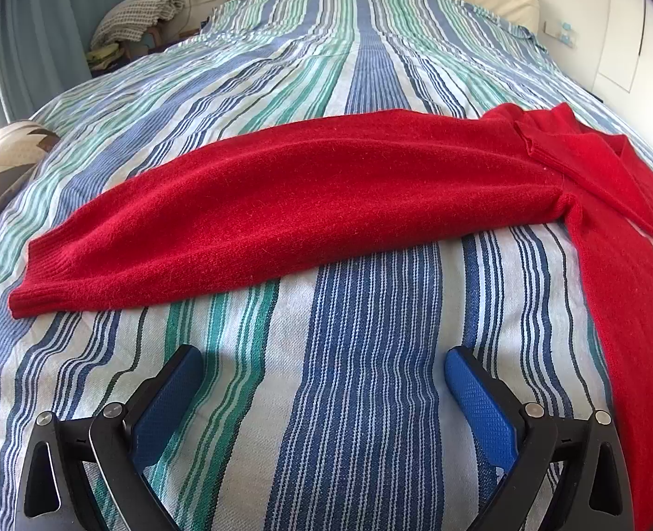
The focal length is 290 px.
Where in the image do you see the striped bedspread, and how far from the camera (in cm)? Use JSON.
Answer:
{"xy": [364, 376], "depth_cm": 8.3}

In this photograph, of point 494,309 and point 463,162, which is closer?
point 494,309

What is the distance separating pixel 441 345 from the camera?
0.090 metres

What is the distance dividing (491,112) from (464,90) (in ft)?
0.312

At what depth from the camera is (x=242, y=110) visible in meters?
0.200

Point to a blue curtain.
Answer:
[25,52]

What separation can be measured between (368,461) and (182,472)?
0.180ft

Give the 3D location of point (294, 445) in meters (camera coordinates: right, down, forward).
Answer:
(-0.009, 0.051, 0.070)

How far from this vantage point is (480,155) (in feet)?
0.451

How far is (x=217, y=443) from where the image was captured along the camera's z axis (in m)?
0.069

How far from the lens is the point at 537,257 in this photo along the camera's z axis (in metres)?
0.112

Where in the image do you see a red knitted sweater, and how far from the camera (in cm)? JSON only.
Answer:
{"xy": [307, 200], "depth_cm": 12.0}

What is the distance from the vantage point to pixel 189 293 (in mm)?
101

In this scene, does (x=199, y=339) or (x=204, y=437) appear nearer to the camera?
(x=204, y=437)

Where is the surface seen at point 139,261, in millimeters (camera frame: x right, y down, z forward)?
(-83, -2, 107)

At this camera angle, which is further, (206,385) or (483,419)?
(206,385)

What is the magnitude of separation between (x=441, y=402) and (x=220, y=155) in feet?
0.493

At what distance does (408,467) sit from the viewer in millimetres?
65

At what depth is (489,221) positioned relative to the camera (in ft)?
0.384

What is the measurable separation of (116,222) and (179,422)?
0.329ft
